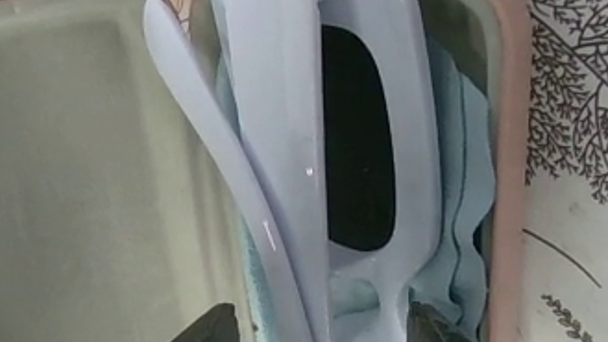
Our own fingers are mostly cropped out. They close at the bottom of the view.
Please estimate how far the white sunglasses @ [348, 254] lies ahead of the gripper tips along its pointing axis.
0.016 meters
